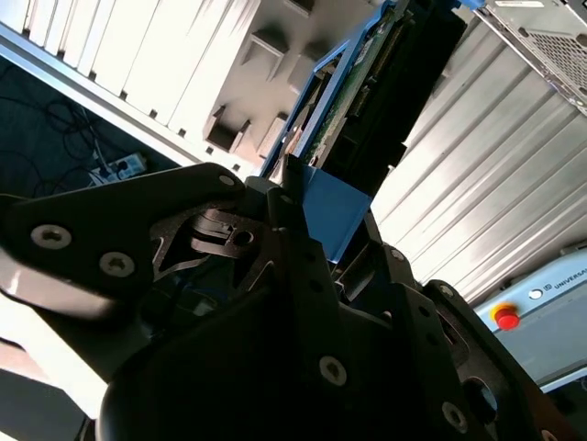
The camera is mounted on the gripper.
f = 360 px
width of the red button seen at (x=506, y=317)?
[A] 3 cm
[B] 5 cm
A
